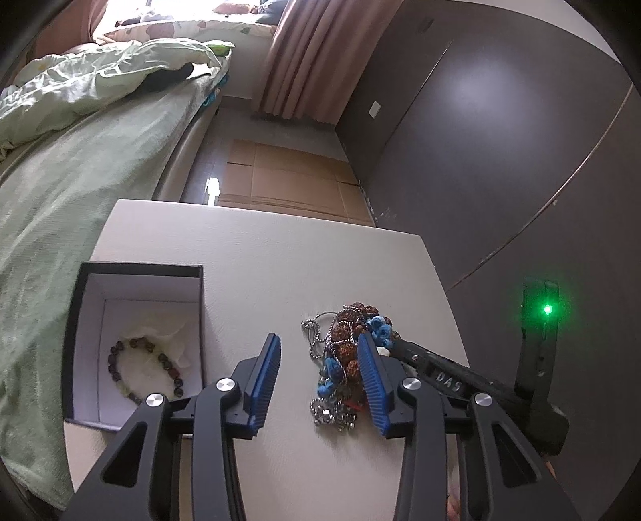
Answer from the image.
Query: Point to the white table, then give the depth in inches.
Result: column 257, row 257, 9.9 inches
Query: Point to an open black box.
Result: column 132, row 345
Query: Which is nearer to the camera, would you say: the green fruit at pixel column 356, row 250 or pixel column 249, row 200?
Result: not in view
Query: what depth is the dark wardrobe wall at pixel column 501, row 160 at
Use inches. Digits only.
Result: 19.9
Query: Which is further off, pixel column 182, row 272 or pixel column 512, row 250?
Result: pixel column 512, row 250
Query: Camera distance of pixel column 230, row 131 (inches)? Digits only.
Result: 45.6
